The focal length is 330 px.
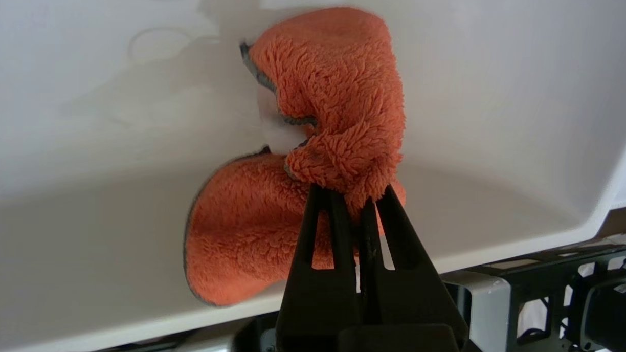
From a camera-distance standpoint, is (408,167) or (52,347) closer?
(52,347)

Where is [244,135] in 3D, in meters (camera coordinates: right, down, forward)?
(-0.056, -0.033, 0.275)

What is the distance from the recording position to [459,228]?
236mm

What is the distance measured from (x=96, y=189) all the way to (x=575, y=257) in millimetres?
477

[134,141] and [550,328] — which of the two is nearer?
[134,141]

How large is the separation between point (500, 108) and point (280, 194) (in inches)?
9.05

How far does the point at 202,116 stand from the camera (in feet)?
0.865

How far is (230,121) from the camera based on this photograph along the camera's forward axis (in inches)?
10.61

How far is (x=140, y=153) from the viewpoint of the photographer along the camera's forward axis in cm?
26.2

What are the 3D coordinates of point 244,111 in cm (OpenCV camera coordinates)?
(-5.5, -5.1, 26.9)

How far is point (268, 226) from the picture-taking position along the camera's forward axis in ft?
0.460

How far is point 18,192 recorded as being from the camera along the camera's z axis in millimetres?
244

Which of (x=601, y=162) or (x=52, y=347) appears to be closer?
(x=52, y=347)

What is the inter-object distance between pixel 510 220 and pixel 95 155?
0.316 metres

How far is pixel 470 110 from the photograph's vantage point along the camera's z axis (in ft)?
0.931

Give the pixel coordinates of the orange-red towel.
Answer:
(307, 148)

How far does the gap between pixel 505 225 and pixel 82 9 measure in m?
0.329

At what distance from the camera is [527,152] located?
0.277m
